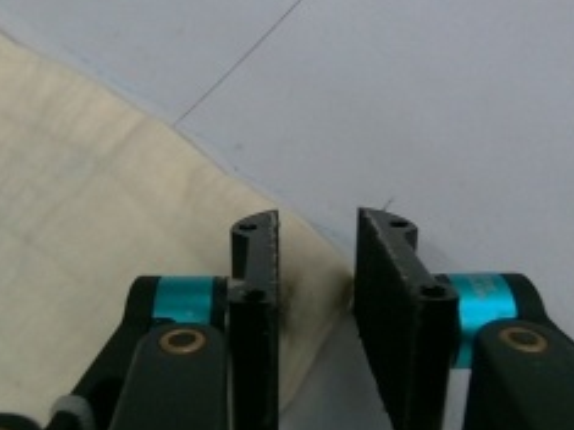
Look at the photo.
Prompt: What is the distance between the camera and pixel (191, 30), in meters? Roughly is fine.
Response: Roughly 0.15 m

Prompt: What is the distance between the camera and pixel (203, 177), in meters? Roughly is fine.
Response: Roughly 0.13 m

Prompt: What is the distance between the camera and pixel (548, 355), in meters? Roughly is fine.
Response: Roughly 0.06 m

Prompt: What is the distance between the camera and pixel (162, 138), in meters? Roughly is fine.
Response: Roughly 0.13 m

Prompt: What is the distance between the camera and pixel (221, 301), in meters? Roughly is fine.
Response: Roughly 0.08 m

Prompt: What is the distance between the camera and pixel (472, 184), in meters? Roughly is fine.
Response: Roughly 0.12 m

